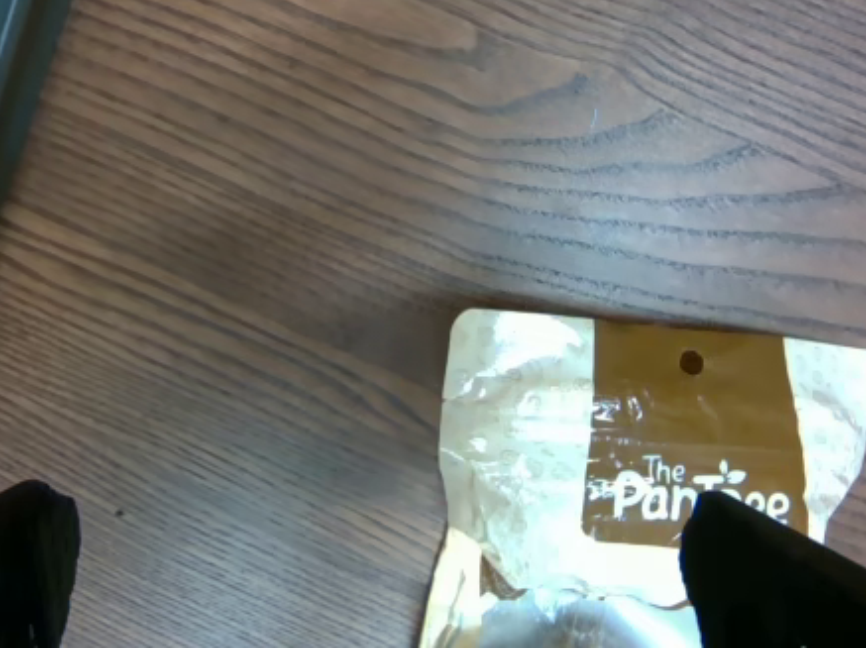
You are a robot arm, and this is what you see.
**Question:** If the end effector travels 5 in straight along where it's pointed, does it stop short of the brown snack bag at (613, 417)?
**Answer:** No.

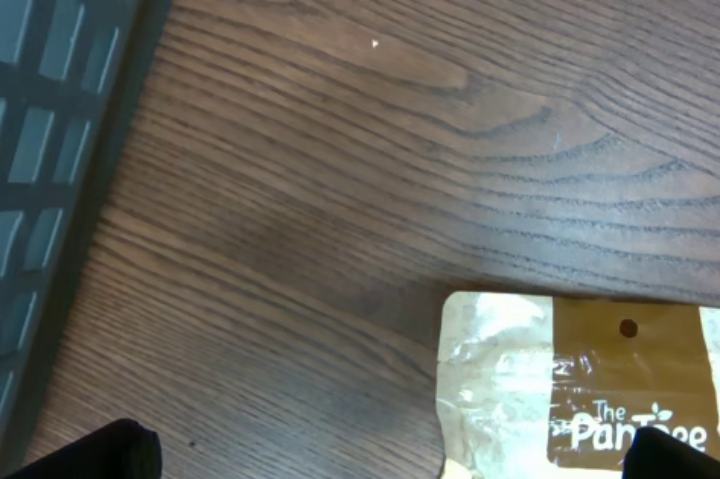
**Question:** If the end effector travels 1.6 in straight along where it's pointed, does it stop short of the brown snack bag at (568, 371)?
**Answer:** Yes.

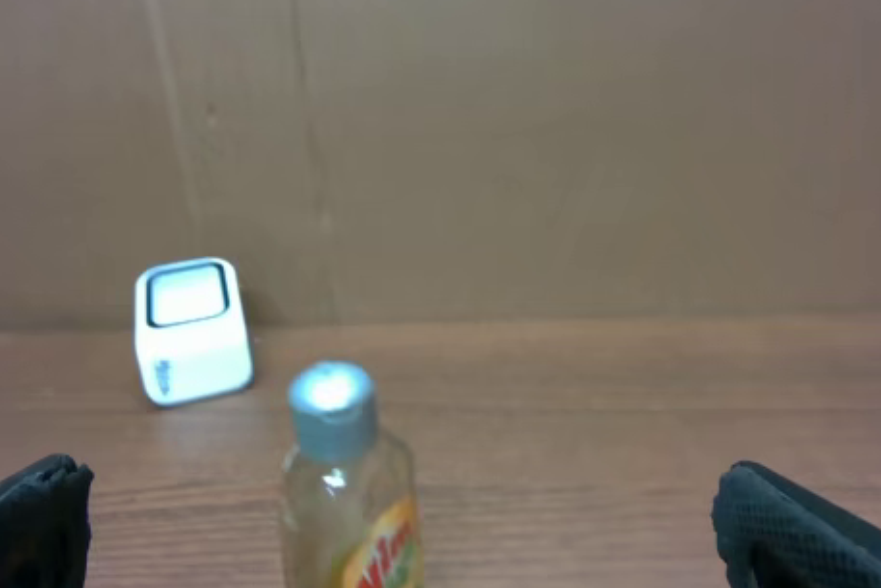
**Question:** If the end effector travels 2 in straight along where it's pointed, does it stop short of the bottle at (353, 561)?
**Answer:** Yes.

